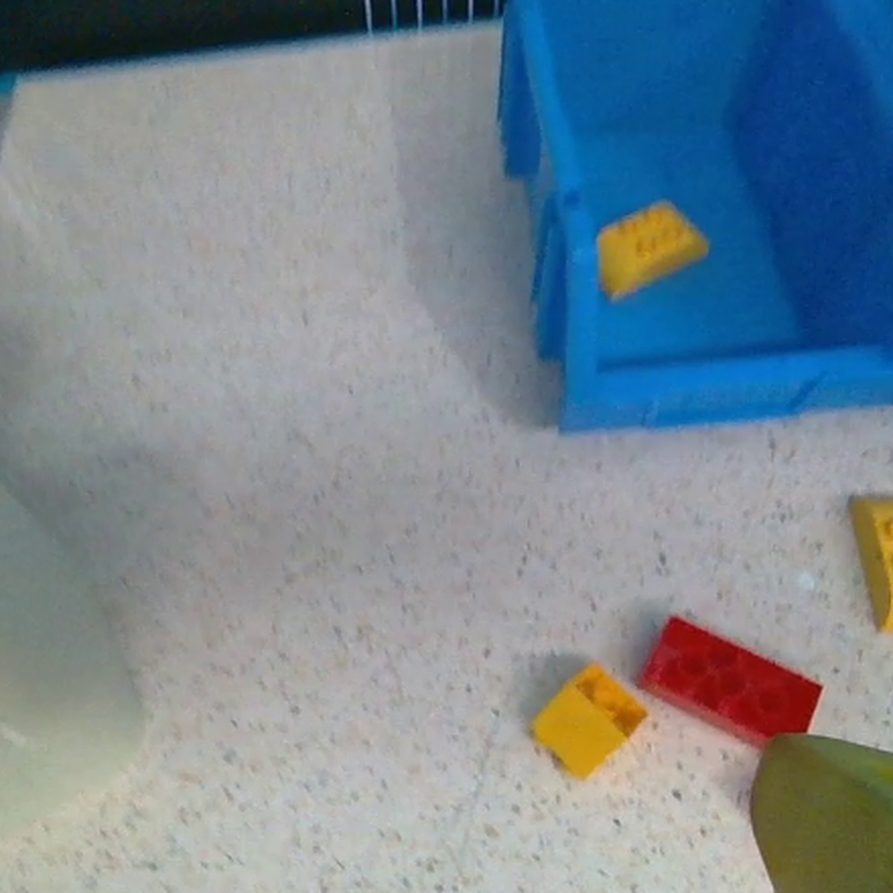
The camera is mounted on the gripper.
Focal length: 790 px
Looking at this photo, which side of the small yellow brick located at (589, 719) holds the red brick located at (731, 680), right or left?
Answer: right
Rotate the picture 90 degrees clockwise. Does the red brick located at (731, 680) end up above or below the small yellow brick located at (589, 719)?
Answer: below
